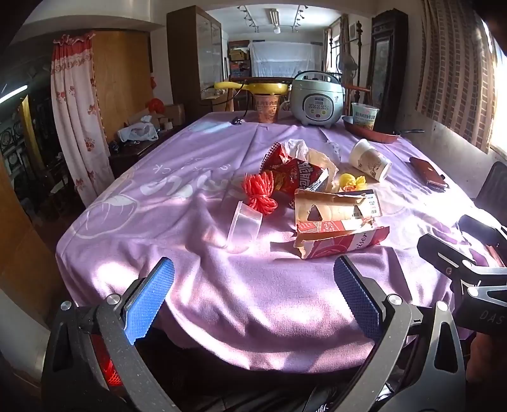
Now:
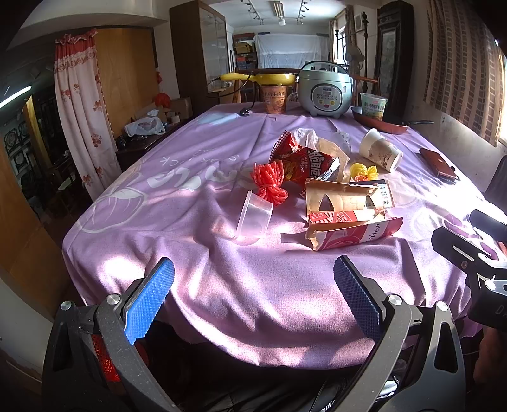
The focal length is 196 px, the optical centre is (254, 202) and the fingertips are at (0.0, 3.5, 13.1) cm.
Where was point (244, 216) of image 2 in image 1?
[234, 225]
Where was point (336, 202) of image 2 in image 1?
[324, 211]
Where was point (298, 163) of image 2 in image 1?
[287, 174]
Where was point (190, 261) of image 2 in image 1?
[182, 269]
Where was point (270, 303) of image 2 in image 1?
[260, 309]
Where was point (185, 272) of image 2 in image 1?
[178, 279]
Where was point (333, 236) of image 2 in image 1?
[320, 245]
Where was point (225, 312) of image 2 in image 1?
[216, 318]
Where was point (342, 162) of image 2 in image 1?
[330, 173]
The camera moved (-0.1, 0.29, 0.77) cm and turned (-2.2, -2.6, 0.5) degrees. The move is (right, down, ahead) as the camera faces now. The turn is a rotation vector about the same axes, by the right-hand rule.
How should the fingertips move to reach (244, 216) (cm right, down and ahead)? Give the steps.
Same point in image 1: (234, 225)
Lens distortion: small
Corrected for the turn = (234, 225) rotated by (2.2, 2.6, -0.5) degrees = (243, 217)
Shift in x = 243 - 244 = -1 px, too small to triangulate
Depth ≈ 20.0 cm
Right of the camera = (x - centre x) · depth / focal length = (244 - 254) · 20.0 / 196 = -1.0 cm
Down from the camera = (y - centre y) · depth / focal length = (216 - 202) · 20.0 / 196 = 1.4 cm
Offset = (right, down, depth) - fingertips = (-1.0, 1.4, 20.0) - (0.0, 3.5, 13.1) = (-1.0, -2.1, 6.9) cm
Is that point where the fingertips would close? no
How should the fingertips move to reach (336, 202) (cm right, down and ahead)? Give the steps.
Same point in image 1: (324, 211)
Lens distortion: small
Corrected for the turn = (324, 211) rotated by (2.2, 2.6, -0.5) degrees = (334, 203)
Shift in x = 334 - 336 = -2 px, too small to triangulate
Depth ≈ 23.8 cm
Right of the camera ≈ 10.7 cm
Down from the camera ≈ -0.1 cm
Offset = (right, down, depth) - fingertips = (10.7, -0.1, 23.8) - (0.0, 3.5, 13.1) = (10.7, -3.6, 10.7) cm
Is that point where the fingertips would close? no
